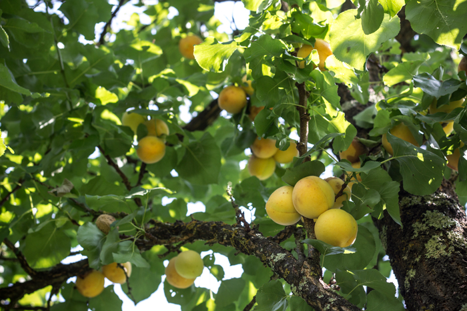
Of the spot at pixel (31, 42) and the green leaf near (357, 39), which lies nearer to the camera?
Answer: the green leaf near (357, 39)
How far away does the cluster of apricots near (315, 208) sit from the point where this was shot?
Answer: 499 mm
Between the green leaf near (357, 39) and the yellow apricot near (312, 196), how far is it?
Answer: 175 mm
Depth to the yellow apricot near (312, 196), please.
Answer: 494 mm
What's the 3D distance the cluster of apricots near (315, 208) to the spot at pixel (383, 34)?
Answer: 195 mm
